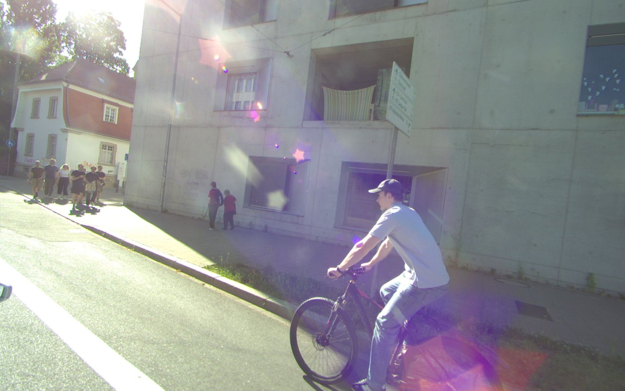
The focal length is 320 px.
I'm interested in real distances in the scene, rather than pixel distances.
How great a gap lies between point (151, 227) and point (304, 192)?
199 inches

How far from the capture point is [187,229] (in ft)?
34.7

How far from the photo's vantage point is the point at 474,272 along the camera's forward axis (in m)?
8.46

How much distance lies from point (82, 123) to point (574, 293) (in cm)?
3284

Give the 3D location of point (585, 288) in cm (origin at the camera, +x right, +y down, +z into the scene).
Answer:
(641, 192, 758)

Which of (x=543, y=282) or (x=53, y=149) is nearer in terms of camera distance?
(x=543, y=282)

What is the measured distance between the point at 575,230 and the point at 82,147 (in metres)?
32.5

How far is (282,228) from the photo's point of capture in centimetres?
1156

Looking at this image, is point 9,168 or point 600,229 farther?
point 9,168

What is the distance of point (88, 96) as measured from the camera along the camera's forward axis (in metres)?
27.3

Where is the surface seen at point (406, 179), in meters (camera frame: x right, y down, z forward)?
(3.39, -0.88, 11.79)

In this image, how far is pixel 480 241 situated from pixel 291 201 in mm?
6316

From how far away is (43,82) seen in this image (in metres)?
26.7

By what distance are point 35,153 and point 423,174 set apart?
33636mm

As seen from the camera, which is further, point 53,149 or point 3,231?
point 53,149

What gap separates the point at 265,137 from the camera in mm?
12078

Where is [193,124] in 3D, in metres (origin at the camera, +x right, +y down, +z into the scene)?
(-5.21, -3.33, 13.91)

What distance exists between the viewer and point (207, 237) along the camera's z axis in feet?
30.9

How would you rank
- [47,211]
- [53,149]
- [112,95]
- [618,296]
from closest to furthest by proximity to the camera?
[618,296]
[47,211]
[53,149]
[112,95]

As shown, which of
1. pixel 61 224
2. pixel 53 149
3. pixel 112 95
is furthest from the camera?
pixel 112 95

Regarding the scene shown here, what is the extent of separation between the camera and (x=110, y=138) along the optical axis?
2874 cm

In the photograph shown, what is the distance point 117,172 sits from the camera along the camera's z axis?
97.2ft

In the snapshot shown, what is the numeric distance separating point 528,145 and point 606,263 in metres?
3.15
